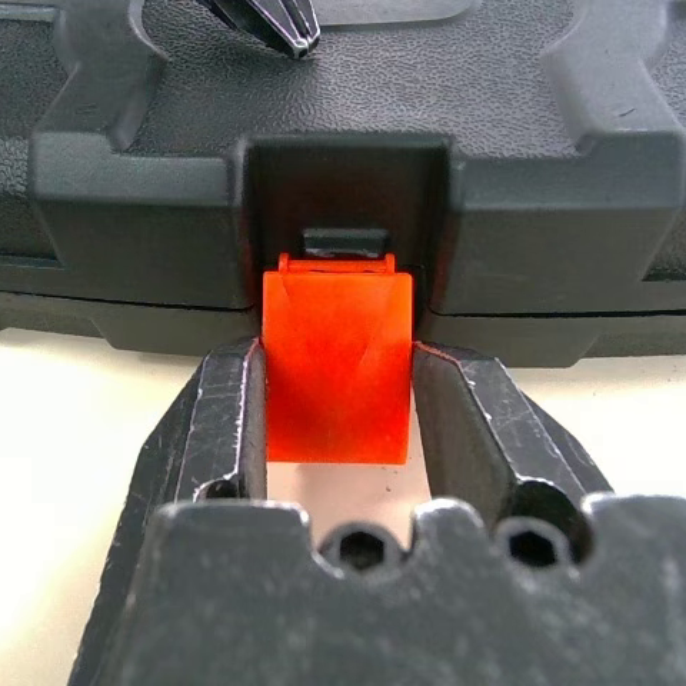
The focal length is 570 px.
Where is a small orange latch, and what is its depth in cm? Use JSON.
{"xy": [339, 315], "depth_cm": 10.3}
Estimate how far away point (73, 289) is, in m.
0.115
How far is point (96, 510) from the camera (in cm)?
12.7
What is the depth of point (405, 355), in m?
0.104
